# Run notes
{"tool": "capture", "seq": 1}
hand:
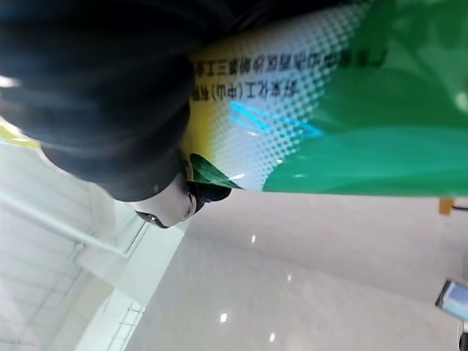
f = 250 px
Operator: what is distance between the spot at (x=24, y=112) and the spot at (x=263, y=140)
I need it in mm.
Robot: Just about 68 millimeters.
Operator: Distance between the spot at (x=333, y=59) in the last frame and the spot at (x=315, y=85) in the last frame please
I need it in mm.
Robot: Around 13 millimeters.
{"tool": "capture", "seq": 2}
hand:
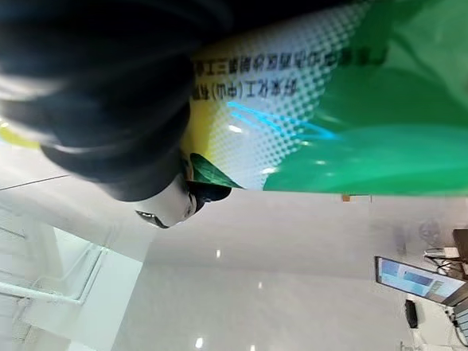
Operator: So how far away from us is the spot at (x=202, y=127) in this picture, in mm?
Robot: 81 millimeters, roughly.
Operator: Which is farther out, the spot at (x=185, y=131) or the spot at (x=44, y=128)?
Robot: I think the spot at (x=185, y=131).
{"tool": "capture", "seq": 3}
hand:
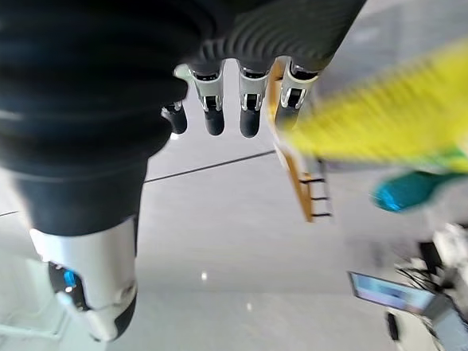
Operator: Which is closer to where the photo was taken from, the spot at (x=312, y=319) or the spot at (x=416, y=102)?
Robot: Pretty sure it's the spot at (x=416, y=102).
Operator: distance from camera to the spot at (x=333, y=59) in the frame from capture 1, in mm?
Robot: Close to 63 millimeters.
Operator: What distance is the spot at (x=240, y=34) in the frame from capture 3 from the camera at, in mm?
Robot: Roughly 80 millimeters.
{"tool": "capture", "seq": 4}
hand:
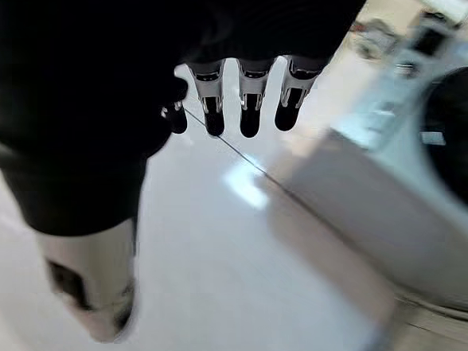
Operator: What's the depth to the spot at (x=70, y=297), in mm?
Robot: 76 millimeters, roughly.
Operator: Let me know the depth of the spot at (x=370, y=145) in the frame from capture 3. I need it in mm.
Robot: The spot at (x=370, y=145) in the frame from capture 3 sits about 154 millimeters away.
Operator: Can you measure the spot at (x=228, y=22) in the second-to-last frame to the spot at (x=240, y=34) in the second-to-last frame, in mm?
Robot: ~11 millimeters
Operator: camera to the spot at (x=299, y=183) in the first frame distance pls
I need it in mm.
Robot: Estimated at 96 millimeters.
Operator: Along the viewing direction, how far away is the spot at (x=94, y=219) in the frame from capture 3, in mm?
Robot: Around 67 millimeters.
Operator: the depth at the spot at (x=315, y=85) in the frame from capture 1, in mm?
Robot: Close to 76 millimeters.
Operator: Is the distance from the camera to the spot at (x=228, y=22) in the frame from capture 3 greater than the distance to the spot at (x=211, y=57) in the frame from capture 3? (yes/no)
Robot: no
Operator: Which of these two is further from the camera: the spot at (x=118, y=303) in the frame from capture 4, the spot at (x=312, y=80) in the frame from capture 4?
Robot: The spot at (x=312, y=80) in the frame from capture 4 is more distant.
